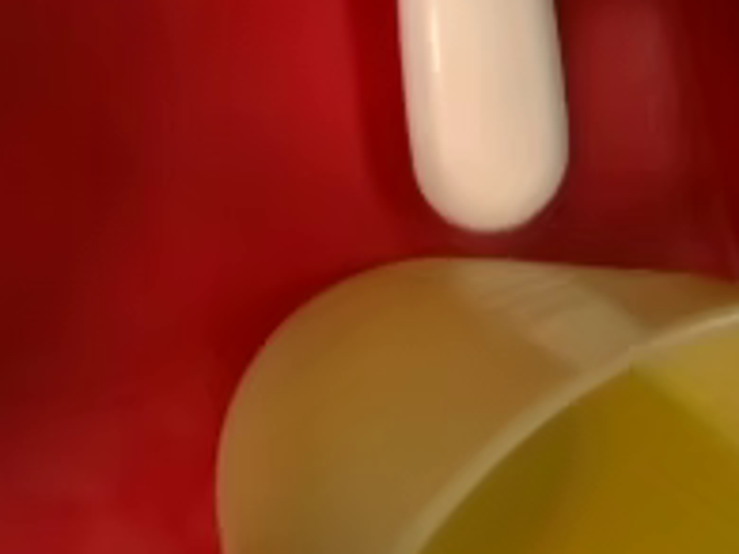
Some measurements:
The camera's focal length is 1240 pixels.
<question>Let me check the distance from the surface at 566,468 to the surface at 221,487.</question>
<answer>Approx. 4.6 cm</answer>
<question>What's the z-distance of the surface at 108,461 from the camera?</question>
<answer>Approx. 16.0 cm</answer>
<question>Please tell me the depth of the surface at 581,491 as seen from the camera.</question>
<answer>Approx. 16.5 cm</answer>
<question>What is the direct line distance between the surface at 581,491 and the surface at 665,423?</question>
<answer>Approx. 1.9 cm</answer>
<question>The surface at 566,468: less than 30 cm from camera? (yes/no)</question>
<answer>Yes</answer>
